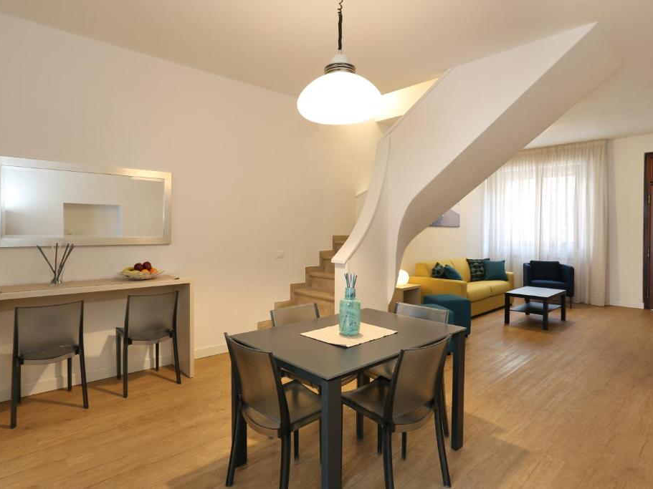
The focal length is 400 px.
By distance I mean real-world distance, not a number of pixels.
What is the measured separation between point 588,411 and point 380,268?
6.78 feet

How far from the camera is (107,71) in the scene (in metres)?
3.40

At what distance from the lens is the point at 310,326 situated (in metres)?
2.47

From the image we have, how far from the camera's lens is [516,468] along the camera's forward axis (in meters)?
2.28

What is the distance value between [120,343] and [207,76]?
270 cm

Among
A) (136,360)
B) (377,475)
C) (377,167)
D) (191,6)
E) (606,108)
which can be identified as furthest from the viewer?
(606,108)

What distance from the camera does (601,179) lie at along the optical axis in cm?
685

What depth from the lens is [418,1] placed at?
274 centimetres

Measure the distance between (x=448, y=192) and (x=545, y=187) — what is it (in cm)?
422

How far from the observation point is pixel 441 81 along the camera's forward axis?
12.8 feet

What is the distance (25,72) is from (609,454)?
4.81 m

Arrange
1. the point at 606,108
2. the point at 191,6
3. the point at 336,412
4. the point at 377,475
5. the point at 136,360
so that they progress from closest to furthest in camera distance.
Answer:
the point at 336,412
the point at 377,475
the point at 191,6
the point at 136,360
the point at 606,108

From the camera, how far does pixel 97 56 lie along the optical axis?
11.0 ft

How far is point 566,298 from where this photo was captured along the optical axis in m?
7.45

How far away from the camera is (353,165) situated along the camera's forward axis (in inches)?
217

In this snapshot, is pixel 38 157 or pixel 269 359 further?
pixel 38 157

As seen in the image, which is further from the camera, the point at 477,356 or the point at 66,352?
the point at 477,356

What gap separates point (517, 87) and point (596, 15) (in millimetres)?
668

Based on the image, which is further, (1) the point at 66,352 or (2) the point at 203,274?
(2) the point at 203,274

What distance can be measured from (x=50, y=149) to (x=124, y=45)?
1110mm

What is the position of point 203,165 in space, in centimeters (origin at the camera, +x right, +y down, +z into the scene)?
(-124, -80, 401)

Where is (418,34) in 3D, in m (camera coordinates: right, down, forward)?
(0.73, -1.67, 3.22)

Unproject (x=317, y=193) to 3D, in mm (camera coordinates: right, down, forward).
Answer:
(-113, -643, 5070)
